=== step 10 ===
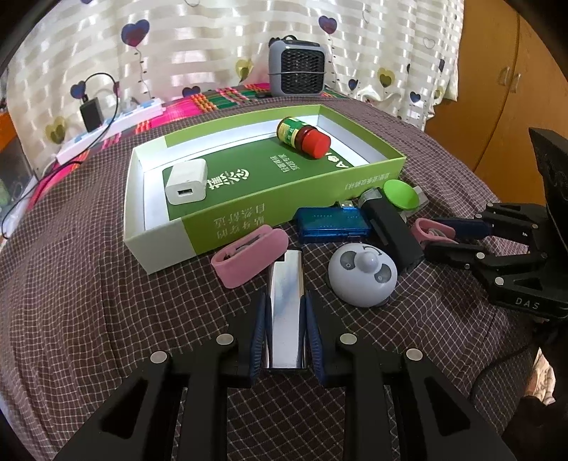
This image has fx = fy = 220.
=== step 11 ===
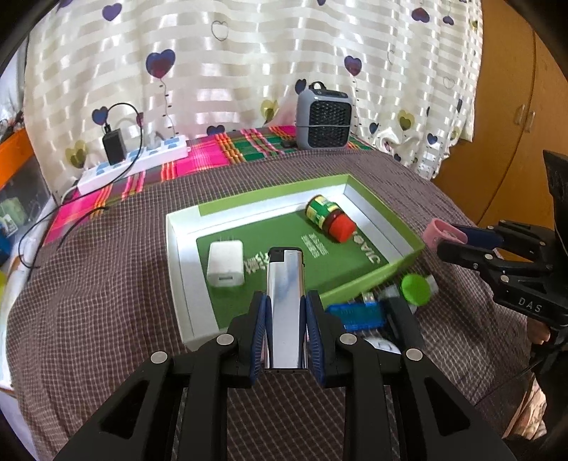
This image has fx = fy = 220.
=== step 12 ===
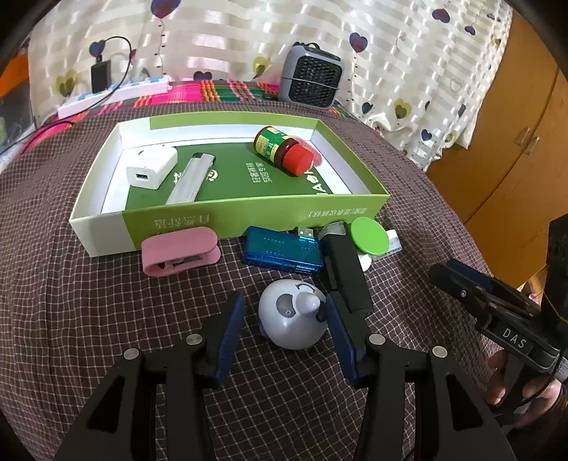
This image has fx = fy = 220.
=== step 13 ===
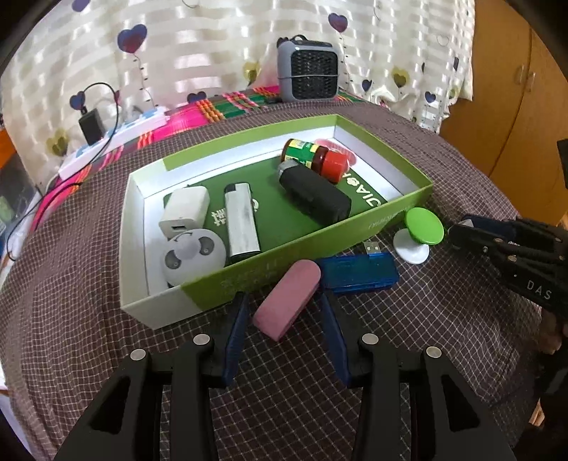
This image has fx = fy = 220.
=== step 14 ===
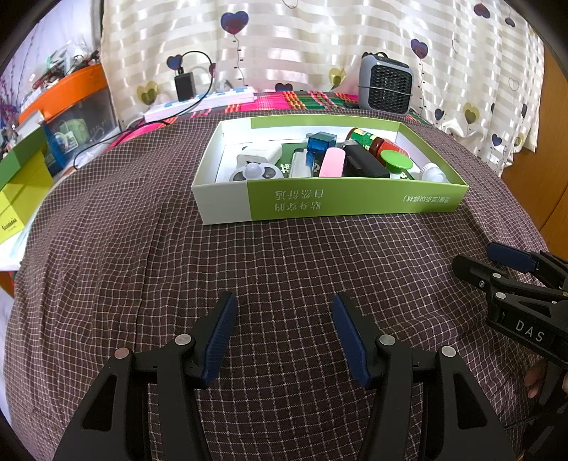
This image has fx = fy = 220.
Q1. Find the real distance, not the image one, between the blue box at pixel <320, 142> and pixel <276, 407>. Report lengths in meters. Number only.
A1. 0.217

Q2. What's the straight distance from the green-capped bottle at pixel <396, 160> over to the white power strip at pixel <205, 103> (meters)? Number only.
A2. 0.406

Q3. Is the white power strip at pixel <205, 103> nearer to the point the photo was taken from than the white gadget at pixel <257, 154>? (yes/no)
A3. no

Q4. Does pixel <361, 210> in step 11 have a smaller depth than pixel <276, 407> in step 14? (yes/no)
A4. no

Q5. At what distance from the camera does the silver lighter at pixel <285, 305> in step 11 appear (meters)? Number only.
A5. 0.118

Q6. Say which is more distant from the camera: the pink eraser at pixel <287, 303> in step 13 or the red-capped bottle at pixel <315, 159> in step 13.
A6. red-capped bottle

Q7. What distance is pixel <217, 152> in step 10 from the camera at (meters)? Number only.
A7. 0.221

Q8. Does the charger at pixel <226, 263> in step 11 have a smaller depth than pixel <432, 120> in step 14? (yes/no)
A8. yes

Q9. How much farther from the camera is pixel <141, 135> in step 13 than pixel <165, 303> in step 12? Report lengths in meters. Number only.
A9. 0.199

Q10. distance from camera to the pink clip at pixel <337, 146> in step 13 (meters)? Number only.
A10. 0.208

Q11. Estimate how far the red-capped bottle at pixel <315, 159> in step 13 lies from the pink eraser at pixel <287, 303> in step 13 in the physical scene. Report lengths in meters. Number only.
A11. 0.123

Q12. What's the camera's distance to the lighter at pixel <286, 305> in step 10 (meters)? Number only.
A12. 0.117

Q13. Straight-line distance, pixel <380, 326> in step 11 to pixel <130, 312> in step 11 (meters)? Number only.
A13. 0.229

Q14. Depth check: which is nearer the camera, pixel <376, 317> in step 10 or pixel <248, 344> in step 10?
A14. pixel <248, 344> in step 10

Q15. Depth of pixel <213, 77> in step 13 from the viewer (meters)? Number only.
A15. 0.375

